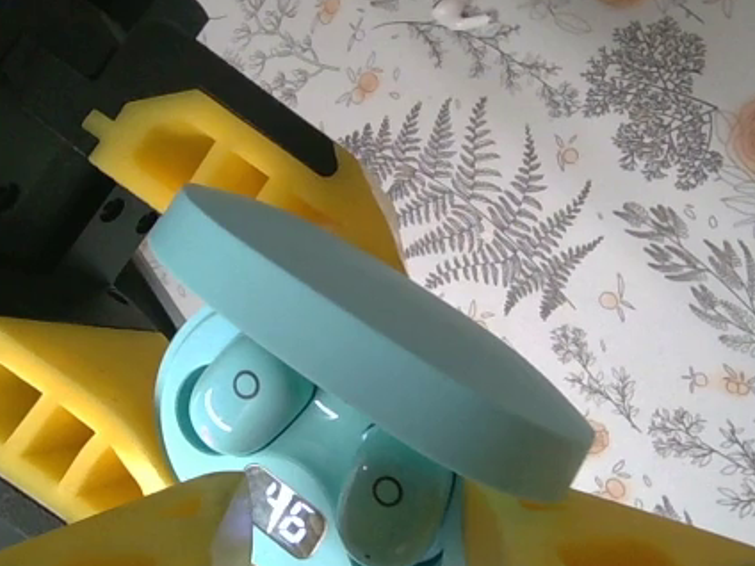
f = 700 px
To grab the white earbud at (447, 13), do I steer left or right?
Right
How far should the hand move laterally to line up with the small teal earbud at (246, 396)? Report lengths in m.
0.016m left
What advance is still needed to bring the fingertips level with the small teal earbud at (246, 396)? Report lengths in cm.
Roughly 1.1cm
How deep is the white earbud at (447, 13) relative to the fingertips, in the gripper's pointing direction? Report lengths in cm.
Roughly 32.3cm
